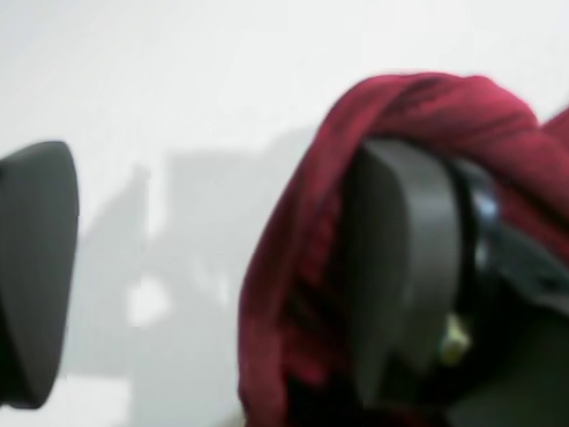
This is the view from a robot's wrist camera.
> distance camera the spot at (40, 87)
281 mm from the camera.
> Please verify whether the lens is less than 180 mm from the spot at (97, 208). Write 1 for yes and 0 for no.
0
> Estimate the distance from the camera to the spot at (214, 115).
Somewhere near 261 mm.
